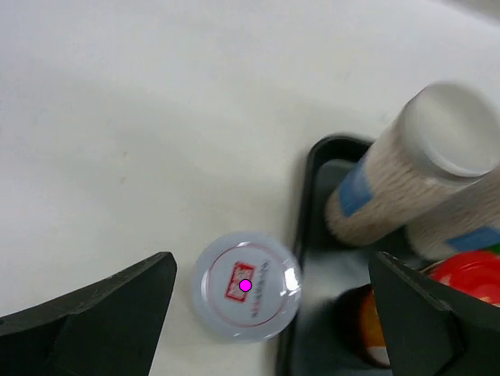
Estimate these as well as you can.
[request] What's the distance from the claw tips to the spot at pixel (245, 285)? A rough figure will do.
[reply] 2 inches
